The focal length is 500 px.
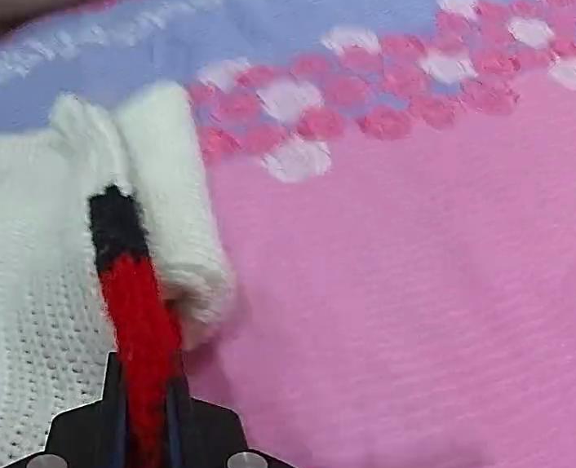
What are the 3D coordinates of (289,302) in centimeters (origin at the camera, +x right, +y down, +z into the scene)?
(0.1, 2.8, 21.1)

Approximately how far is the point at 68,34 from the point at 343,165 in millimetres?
353

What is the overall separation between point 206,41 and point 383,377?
0.30m

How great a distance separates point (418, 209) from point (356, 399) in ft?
0.32

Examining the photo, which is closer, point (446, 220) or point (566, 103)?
point (446, 220)

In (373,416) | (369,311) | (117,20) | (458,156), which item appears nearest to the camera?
(373,416)

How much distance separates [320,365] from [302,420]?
0.075ft

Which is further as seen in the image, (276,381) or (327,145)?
(327,145)

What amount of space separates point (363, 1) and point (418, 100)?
0.14m

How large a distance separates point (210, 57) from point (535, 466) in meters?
0.34

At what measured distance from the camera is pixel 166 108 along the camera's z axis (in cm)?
27.5

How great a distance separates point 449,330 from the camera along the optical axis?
0.622 feet

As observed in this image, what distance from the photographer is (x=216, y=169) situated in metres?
0.28

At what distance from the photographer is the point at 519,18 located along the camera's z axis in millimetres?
331

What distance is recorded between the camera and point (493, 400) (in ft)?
0.55

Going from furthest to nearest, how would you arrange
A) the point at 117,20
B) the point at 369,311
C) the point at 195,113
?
the point at 117,20, the point at 195,113, the point at 369,311

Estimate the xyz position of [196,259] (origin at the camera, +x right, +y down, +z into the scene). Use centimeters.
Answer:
(-3.3, 0.9, 18.1)

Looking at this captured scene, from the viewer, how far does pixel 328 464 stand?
0.532 ft

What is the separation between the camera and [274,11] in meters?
0.39

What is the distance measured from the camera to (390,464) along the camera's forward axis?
15.9 centimetres

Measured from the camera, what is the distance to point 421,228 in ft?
0.74

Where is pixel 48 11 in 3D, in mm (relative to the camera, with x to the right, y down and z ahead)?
(-260, -262, 497)

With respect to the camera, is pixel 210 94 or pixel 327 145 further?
pixel 210 94
